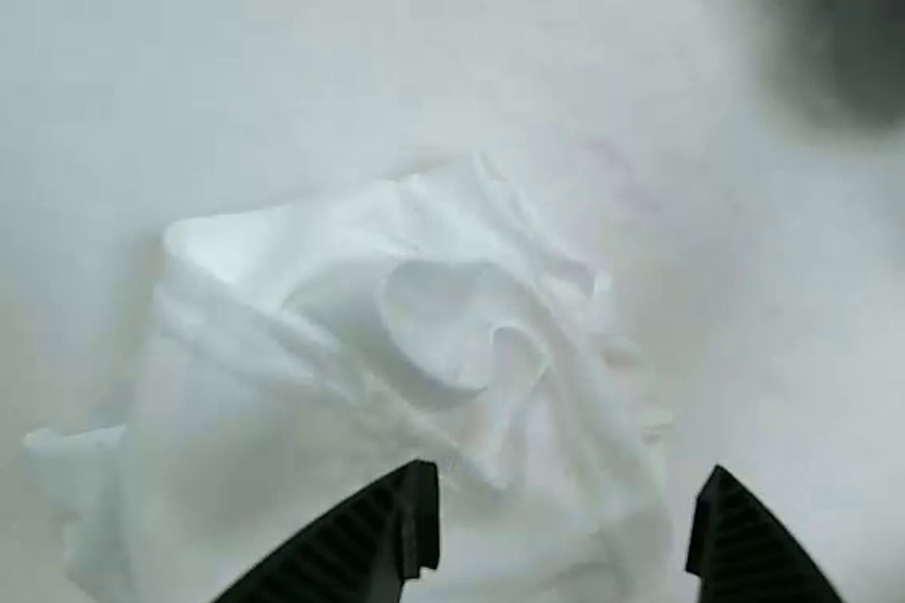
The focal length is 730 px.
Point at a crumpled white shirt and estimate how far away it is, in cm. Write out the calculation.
Location: (364, 415)
Opposite edges: (65, 555), (637, 347)
Size in the image = √((637 - 65)² + (555 - 347)²) = 609 px
Real size ≈ 20.3 cm
Distance = focal length × real size / size in the image = 730 × 20.3 / 609 = 24.3 cm
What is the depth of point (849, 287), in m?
0.214
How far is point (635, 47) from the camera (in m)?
0.201
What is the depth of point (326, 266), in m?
0.221
